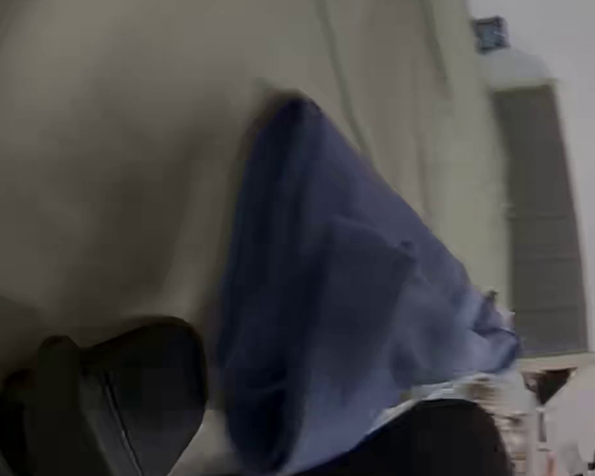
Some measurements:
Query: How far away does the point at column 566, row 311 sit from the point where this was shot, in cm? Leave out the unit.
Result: 94.0
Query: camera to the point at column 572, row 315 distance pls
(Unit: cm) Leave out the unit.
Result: 92.6
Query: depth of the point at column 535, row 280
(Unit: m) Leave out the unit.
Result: 1.016
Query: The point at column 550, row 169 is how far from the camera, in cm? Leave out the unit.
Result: 109.3
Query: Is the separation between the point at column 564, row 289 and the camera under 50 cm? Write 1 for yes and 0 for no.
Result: 0
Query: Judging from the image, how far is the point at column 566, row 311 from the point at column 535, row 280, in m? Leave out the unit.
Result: 0.148
